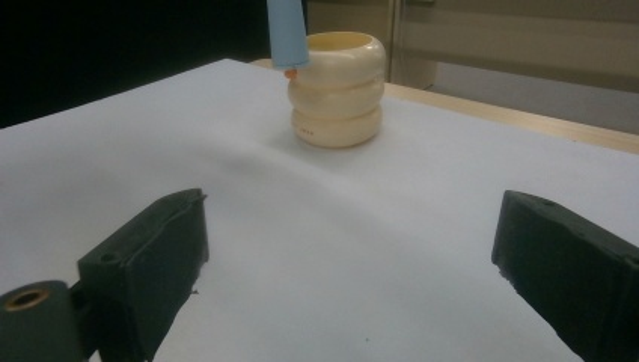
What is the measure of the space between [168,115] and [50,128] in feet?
0.500

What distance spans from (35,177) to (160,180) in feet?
0.460

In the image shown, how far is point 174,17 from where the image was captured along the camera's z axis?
0.740 metres

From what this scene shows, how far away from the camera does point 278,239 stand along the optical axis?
0.248 meters

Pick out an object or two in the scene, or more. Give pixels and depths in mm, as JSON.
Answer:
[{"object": "cup", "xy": [336, 89], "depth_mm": 309}, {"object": "blue handle", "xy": [288, 35], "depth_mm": 251}]

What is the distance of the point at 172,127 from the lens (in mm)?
417

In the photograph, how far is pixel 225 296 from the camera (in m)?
0.210

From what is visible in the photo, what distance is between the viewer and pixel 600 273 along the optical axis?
0.064 meters

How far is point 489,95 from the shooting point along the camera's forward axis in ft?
6.825

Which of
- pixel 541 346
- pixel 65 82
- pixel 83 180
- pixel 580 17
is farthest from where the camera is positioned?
pixel 580 17

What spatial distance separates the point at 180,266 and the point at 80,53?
72.8 cm

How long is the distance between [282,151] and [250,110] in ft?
0.405

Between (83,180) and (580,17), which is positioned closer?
(83,180)

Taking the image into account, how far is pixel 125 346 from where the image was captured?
0.060 m

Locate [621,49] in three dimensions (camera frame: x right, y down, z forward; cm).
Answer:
(110.7, -48.5, 118.9)

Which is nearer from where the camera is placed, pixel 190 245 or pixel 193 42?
pixel 190 245

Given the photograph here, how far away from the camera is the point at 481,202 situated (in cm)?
26.8

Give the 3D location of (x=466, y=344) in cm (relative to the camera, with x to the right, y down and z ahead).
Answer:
(8.1, 8.8, 17.7)
